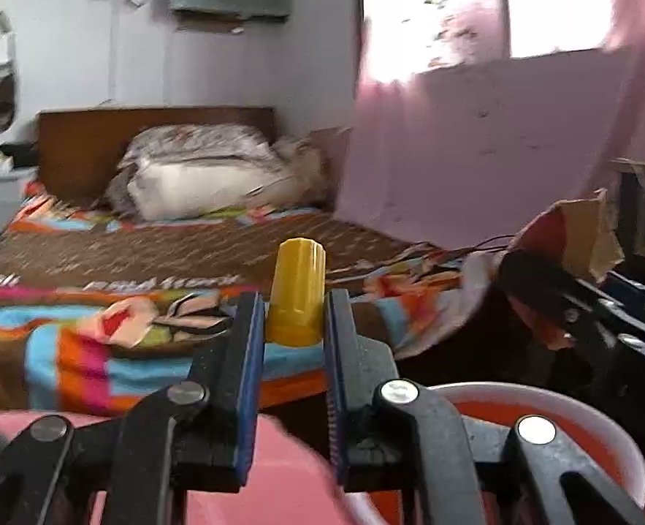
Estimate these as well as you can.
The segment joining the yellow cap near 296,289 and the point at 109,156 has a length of two hundred thirty-seven centimetres.
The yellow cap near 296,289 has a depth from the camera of twelve centimetres.
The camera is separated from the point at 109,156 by two hundred thirteen centimetres.
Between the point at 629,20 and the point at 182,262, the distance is one hundred thirty-eight centimetres.
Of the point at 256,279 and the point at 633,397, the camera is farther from the point at 256,279.
